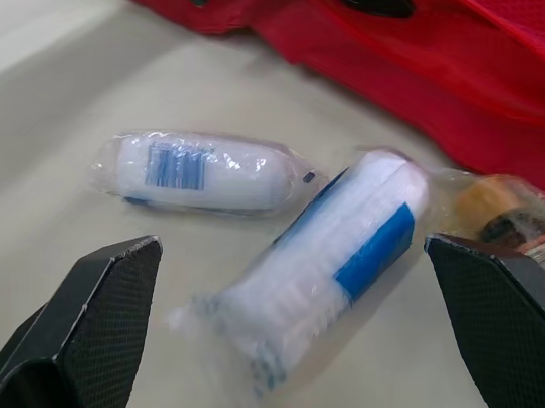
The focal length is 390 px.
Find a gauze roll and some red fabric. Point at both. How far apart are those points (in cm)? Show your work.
Gauze roll: pixel (174, 170), depth ≈ 15.5 cm
Red fabric: pixel (473, 70), depth ≈ 15.3 cm
Offset in the image plane ≈ 12.5 cm
Depth offset = 15.5 - 15.3 = 0.2 cm
Straight-line distance = √(offset in the image plane² + depth offset²) = √(12.5² + 0.2²) = 12.5 cm
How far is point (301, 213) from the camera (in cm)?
14.6
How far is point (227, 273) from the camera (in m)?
0.15
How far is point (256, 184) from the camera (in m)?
0.15
